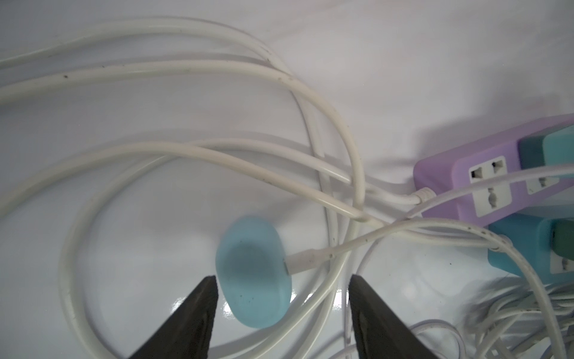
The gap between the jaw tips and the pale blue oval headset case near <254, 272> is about 2.2 cm.
